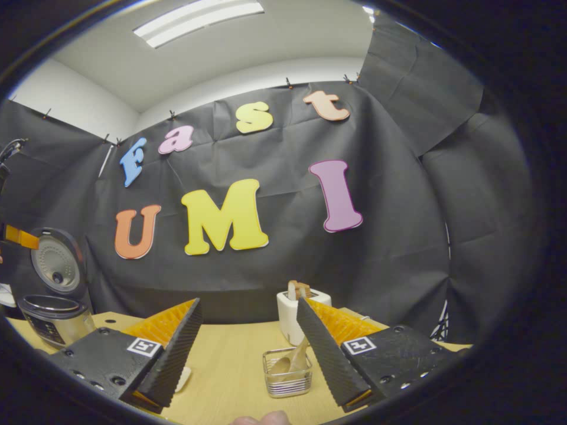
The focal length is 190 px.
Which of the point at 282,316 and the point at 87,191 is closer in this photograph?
the point at 282,316

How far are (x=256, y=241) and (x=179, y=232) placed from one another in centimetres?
34.8

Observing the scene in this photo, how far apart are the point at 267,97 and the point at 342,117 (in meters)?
0.467

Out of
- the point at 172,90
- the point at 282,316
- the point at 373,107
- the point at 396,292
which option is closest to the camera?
the point at 282,316

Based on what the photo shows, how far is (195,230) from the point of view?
736 millimetres

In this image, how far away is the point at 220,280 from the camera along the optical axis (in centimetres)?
66.1

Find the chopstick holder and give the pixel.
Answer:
(287, 373)

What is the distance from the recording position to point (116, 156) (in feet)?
3.199

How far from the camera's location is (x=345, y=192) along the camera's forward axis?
0.728 metres

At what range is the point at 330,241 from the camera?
68.9 centimetres

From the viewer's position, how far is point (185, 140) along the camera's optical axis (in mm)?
931

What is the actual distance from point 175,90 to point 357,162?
99.46 inches

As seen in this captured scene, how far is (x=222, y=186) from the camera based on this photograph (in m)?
0.791

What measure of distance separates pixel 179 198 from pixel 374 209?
84.4 cm

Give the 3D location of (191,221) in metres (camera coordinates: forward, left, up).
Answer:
(0.751, 0.382, -0.035)

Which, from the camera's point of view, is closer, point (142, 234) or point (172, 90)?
point (142, 234)

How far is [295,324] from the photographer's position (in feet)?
1.352

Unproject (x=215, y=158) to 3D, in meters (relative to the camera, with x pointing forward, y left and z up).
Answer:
(0.858, 0.309, 0.301)

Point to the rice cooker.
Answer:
[54,316]
